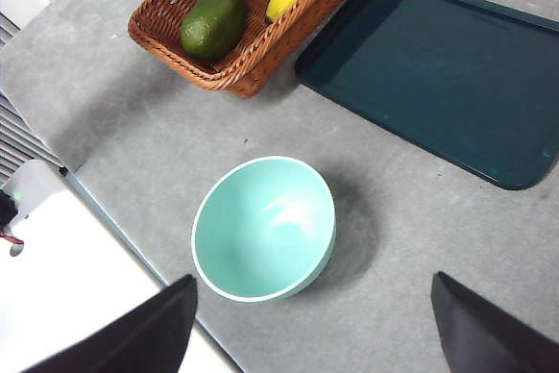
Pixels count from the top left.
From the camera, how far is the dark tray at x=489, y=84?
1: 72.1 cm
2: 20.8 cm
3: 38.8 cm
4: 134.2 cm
3
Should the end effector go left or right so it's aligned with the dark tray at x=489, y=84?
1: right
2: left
1
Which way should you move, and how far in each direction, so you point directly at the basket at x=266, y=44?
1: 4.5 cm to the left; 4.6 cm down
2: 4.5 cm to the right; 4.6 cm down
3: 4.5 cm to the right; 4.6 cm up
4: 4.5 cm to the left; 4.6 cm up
4
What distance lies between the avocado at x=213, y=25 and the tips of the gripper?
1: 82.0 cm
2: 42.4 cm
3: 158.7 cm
2
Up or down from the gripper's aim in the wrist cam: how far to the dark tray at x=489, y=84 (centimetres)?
1.4 cm up.
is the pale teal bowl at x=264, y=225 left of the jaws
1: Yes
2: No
1
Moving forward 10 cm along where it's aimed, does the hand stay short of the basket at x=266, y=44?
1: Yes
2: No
1
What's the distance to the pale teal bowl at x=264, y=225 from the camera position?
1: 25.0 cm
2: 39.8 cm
2
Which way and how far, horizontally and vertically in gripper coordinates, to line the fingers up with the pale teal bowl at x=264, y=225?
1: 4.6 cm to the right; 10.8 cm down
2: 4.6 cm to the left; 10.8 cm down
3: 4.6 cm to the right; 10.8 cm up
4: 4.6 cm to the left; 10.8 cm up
2
